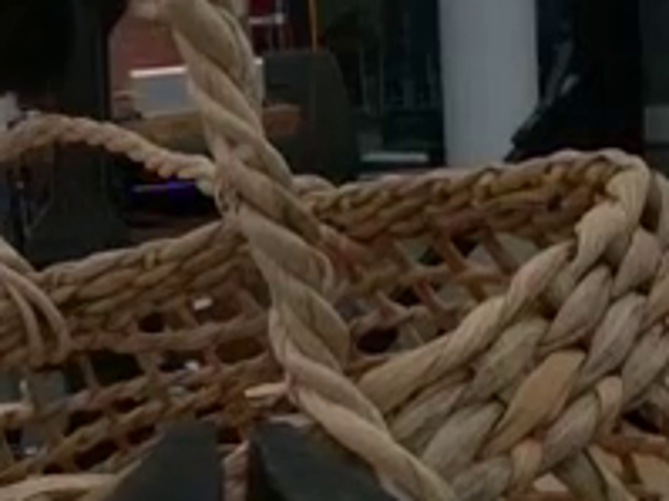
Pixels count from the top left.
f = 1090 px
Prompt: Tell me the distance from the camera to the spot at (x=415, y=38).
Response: about 524.3 cm

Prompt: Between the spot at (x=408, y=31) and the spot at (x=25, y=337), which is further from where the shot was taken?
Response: the spot at (x=408, y=31)

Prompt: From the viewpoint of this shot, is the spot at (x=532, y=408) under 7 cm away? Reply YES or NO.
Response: NO

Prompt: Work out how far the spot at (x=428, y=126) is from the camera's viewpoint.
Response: about 524.3 cm

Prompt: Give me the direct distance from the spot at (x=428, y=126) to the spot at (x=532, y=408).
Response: about 514.2 cm

